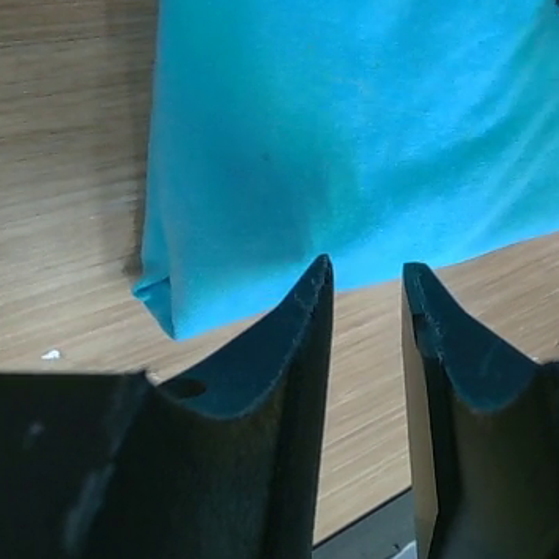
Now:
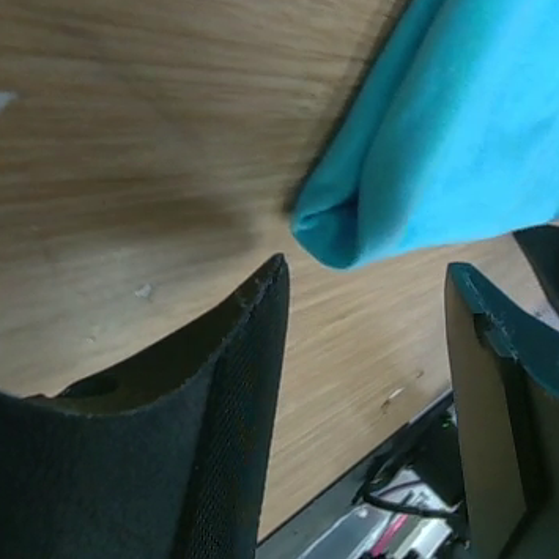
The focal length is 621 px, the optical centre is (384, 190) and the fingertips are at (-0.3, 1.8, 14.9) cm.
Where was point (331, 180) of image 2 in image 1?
[153, 257]
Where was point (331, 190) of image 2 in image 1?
[156, 265]
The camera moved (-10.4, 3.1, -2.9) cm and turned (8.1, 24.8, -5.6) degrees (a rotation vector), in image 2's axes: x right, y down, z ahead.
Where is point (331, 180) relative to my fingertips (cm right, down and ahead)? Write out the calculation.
Same point in image 1: (153, 257)
Lens distortion: small
Without the rotation = (153, 257) rotated by (-8.1, -24.8, 5.6) degrees = (-270, 340)
Shift in x = -270 - 331 = -601 px
Pixels from centre = -270 - 384 = -654 px
Depth = (focal length * move right - pixels from centre * move ahead) / shift = (621 * (-10.4) - (-654) * (-2.9)) / (-601) = (-6458.4 - 1896.6) / (-601) = -8355 / (-601) = 13.9 cm
Right of the camera = (x - centre x) * depth / focal length = (331 - 384) * 13.9 / 621 = -1.2 cm
Down from the camera = (y - centre y) * depth / focal length = (180 - 190) * 13.9 / 621 = -0.2 cm
From the fingertips = (right, down, depth) - fingertips = (-1.2, -0.2, 13.9) - (-0.3, 1.8, 14.9) = (-0.9, -2.0, -1.0) cm
Is that point where the fingertips would close? no
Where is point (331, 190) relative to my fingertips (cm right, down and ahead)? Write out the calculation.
Same point in image 1: (156, 265)
Lens distortion: small
Without the rotation = (156, 265) rotated by (-8.1, -24.8, 5.6) degrees = (-267, 351)
Shift in x = -267 - 331 = -598 px
Pixels from centre = -267 - 384 = -651 px
Depth = (focal length * move right - pixels from centre * move ahead) / shift = (621 * (-10.4) - (-651) * (-2.9)) / (-598) = (-6458.4 - 1887.9) / (-598) = -8346.3 / (-598) = 14.0 cm
Right of the camera = (x - centre x) * depth / focal length = (331 - 384) * 14.0 / 621 = -1.2 cm
Down from the camera = (y - centre y) * depth / focal length = (190 - 190) * 14.0 / 621 = 0.0 cm
From the fingertips = (right, down, depth) - fingertips = (-1.2, 0.0, 14.0) - (-0.3, 1.8, 14.9) = (-0.9, -1.8, -0.9) cm
Is that point where the fingertips would close? no
